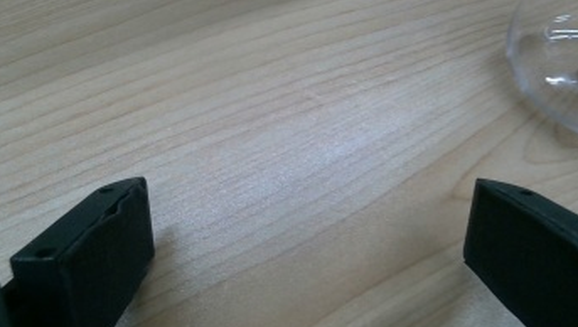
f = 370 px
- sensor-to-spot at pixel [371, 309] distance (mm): 95
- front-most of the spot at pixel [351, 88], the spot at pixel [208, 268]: spot at pixel [208, 268]
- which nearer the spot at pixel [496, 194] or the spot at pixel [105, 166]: spot at pixel [496, 194]
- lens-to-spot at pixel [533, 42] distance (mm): 152
